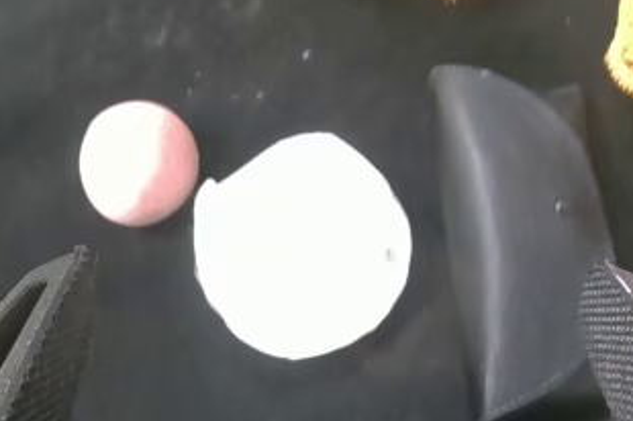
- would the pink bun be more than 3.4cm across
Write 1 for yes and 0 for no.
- 1
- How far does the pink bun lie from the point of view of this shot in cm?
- around 36cm
